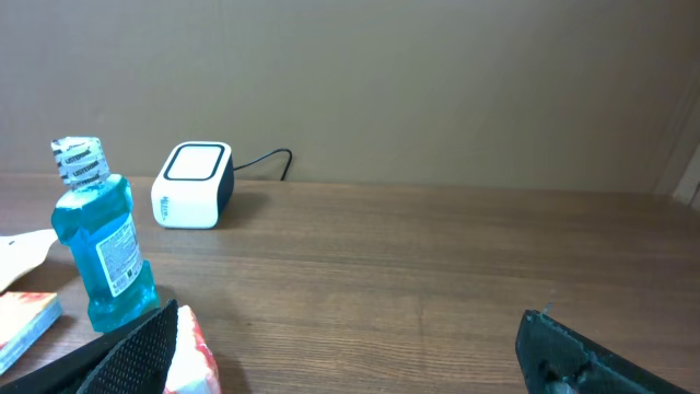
Looking at the image, how far left or right of the fingertips is the white barcode scanner? Use inches. Answer in a sentence. Answer: I'd say 8.2 in left.
Which way, and how far, should the hand shift sideways to be centered on the bottle? Use inches. Answer in a sentence. Answer: It comes to 7.9 in left.
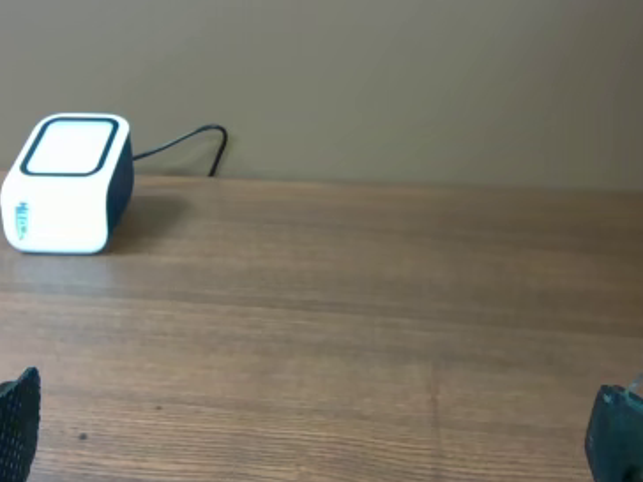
Looking at the image, how far left or right of the fingertips is the white barcode scanner? Use inches. Answer in a sentence. Answer: I'd say 8.1 in left.
